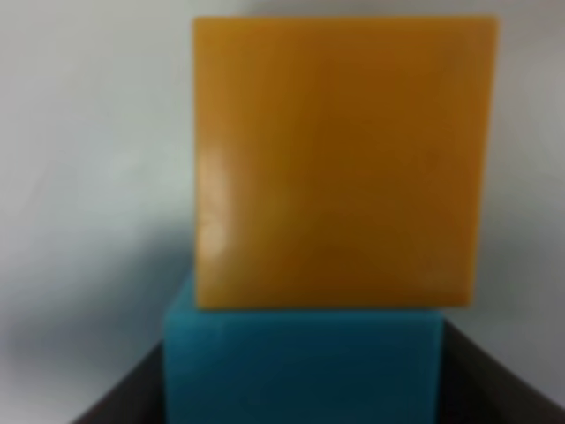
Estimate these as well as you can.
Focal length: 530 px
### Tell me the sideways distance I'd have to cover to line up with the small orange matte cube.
Something like 0.4 cm right.

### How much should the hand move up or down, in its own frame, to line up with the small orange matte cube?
Looks like 5.7 cm up.

